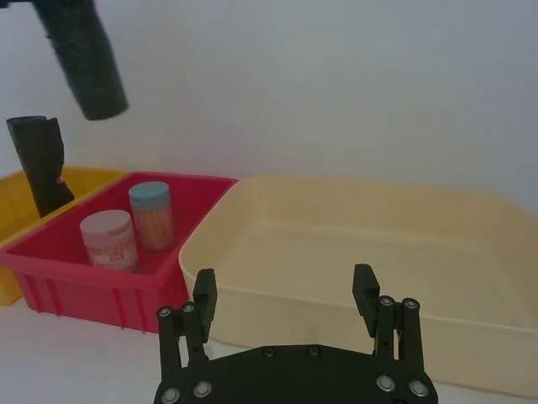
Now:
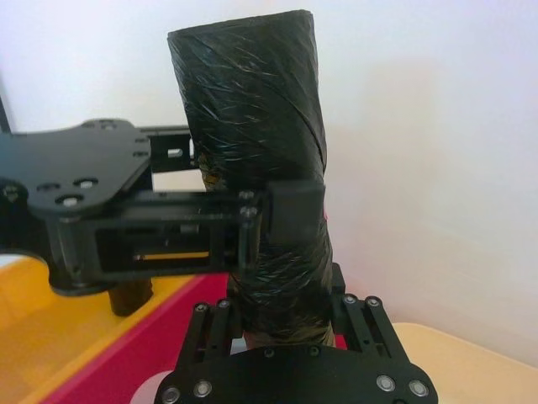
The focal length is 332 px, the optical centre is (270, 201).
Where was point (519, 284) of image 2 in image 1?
[322, 136]
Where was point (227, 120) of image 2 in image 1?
moved
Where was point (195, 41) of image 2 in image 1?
moved
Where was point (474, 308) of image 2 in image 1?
[307, 163]
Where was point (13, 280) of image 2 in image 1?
out of view
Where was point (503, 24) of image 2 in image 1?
out of view
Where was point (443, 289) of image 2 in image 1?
[288, 158]
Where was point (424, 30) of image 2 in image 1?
out of view
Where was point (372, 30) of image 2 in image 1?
out of view
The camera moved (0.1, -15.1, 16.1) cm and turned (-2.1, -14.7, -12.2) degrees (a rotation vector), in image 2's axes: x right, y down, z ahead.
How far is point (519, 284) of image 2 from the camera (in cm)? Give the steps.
In image 1: (322, 136)
Lens distortion: small
Corrected for the turn = (322, 136) rotated by (2.1, 14.7, 12.2) degrees = (431, 141)
Disparity in y = 141 - 284 = -143 px
Pixels from centre = 141 - 201 = -60 px
Depth = (focal length * move down - pixels from centre * move ahead) / disparity = (332 * (-15.1) - (-60) * 16.1) / (-143) = (-5013.2 - (-966)) / (-143) = -4047.2 / (-143) = 28.3 cm
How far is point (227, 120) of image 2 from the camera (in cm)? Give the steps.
In image 1: it moved, so can't triangulate
Depth by eye ~ 10.2 cm
